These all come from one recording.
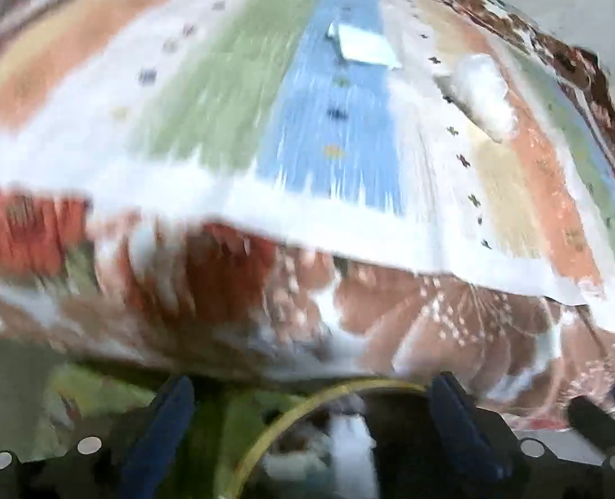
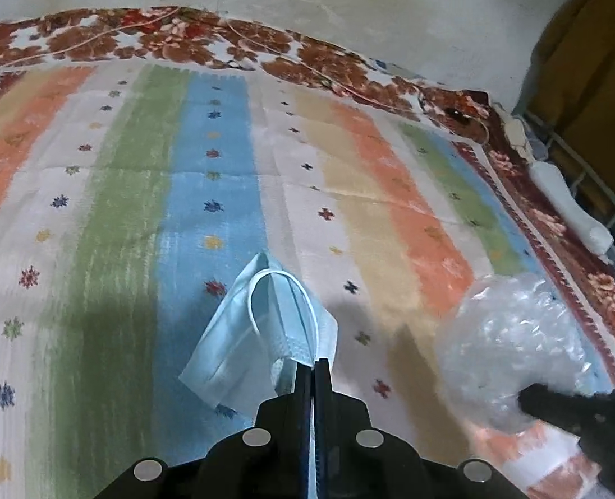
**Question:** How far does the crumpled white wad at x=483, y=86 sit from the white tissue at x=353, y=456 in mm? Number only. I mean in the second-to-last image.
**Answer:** 471

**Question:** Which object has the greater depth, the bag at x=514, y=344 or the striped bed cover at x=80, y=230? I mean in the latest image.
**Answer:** striped bed cover

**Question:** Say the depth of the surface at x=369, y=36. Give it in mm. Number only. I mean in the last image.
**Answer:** 970

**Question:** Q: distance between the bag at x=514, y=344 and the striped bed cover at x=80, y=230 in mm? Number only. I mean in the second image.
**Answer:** 384

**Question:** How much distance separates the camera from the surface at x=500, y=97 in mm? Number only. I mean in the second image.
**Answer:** 1161

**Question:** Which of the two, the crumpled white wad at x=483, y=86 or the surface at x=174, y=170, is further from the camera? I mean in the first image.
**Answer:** crumpled white wad at x=483, y=86

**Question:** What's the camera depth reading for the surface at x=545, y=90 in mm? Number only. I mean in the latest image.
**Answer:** 1016

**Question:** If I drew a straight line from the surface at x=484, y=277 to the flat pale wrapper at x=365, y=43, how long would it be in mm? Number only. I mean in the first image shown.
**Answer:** 328

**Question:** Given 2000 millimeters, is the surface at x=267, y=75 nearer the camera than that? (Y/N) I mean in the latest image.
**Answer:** Y

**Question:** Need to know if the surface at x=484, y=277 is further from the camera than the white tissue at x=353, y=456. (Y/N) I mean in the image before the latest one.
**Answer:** N

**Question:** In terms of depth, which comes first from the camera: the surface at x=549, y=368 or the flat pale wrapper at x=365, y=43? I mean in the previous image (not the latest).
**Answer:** surface at x=549, y=368

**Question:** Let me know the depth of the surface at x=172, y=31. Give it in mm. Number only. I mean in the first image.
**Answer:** 336

